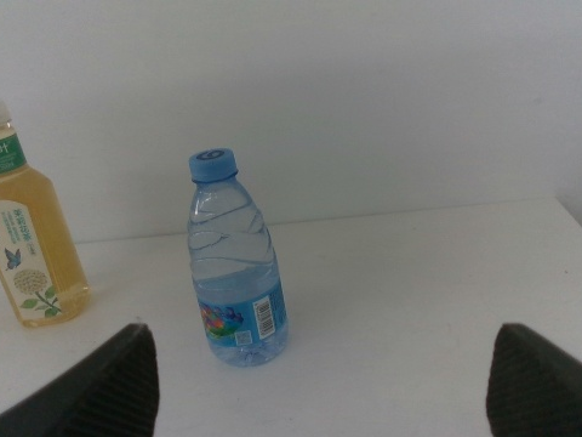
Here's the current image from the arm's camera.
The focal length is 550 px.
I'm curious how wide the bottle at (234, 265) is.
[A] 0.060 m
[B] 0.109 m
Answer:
A
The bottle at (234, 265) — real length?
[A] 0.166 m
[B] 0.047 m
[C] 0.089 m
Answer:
A
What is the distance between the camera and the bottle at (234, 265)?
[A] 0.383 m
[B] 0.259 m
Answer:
A
